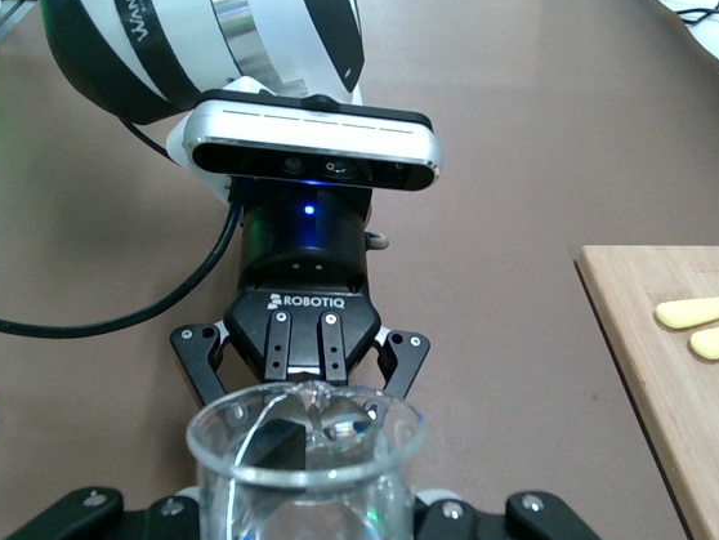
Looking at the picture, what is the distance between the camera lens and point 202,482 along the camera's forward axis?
11.1 cm

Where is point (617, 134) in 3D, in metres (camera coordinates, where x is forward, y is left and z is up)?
(0.552, -0.286, 0.149)

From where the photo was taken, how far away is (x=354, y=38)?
267 millimetres

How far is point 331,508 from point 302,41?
0.736 ft

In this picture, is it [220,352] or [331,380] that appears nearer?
[331,380]

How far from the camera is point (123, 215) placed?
425mm

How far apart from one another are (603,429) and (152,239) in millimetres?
366

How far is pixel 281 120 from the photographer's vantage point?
0.197 meters

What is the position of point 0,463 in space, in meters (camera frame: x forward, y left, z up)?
(0.287, 0.210, -0.113)

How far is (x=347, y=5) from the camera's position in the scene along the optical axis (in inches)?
10.20

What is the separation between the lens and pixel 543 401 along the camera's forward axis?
13.13 inches

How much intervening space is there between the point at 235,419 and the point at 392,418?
43 mm

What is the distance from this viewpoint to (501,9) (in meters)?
0.756

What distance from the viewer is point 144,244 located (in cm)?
40.5

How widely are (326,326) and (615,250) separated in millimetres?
297

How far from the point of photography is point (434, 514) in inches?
4.20

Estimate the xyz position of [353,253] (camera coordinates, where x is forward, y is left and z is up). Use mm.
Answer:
(233, 3, 8)

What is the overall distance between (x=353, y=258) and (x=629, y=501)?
0.228 meters

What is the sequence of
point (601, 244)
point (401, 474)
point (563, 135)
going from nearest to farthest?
point (401, 474)
point (601, 244)
point (563, 135)

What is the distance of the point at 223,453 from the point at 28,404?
261 millimetres

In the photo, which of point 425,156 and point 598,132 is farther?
point 598,132

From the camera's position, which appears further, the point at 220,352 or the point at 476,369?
the point at 476,369

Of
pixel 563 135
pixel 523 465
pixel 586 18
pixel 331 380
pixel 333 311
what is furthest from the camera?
pixel 586 18
